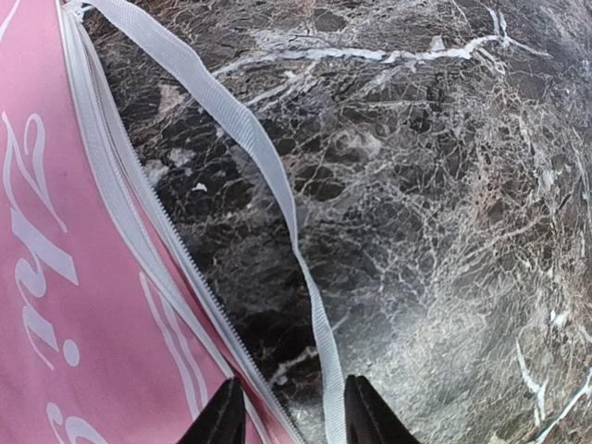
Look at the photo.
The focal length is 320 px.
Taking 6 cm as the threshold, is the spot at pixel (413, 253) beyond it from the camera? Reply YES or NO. YES
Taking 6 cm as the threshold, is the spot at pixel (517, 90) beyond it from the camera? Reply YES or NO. YES
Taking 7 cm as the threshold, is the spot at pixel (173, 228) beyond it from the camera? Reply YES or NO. YES
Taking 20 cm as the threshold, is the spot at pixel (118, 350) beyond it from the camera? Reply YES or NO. NO
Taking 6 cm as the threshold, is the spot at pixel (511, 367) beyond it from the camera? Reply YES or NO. YES
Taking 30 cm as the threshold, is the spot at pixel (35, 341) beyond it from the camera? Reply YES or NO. NO
